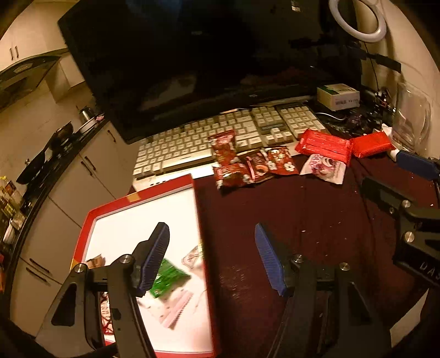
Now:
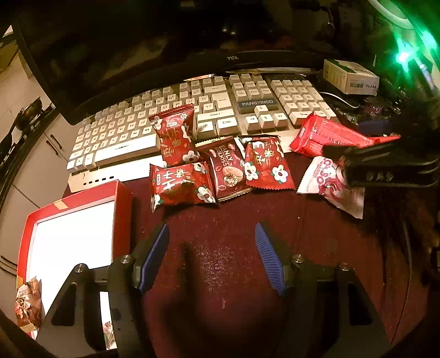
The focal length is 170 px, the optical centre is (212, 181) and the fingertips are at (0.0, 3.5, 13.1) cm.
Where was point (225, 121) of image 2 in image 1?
[254, 139]
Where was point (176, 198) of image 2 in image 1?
[230, 182]
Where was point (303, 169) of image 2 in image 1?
[303, 162]
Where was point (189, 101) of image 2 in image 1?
[228, 128]
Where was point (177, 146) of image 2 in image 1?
[227, 154]
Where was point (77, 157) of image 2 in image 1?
[143, 166]
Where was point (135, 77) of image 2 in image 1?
[179, 110]
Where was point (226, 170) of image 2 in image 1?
[257, 167]
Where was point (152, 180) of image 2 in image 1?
[215, 173]
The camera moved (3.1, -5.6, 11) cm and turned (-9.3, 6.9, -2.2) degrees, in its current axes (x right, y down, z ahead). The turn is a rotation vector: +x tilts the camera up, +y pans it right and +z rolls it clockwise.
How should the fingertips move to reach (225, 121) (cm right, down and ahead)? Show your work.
Match in image 1: (254, 139)
Lens distortion: too large to triangulate
Estimated depth ≈ 19.1 cm
Right of the camera ≈ 1.6 cm
Down from the camera ≈ -7.0 cm
From the fingertips = (right, down, depth) - fingertips = (1.6, -7.0, 19.1) - (0.0, 3.5, 13.1) = (1.6, -10.5, 6.0) cm
Would the fingertips close on that exact spot? no
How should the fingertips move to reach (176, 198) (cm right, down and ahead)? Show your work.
Match in image 1: (230, 182)
Lens distortion: small
Corrected for the turn = (230, 182) rotated by (9.3, -6.9, 2.2) degrees = (210, 155)
Parallax in y = 155 - 198 = -43 px
Pixels from centre = 155 - 181 = -26 px
Depth = (focal length · move down - pixels from centre · move ahead) / parallax = (170 · (-5.6) - (-26) · 11) / (-43) = (-952 - (-286)) / (-43) = -666 / (-43) = 15.5 cm
Right of the camera = (x - centre x) · depth / focal length = (176 - 212) · 15.5 / 170 = -3.3 cm
Down from the camera = (y - centre y) · depth / focal length = (198 - 181) · 15.5 / 170 = 1.6 cm
From the fingertips = (right, down, depth) - fingertips = (-3.3, 1.6, 15.5) - (0.0, 3.5, 13.1) = (-3.3, -1.9, 2.4) cm
Would the fingertips close on that exact spot? no
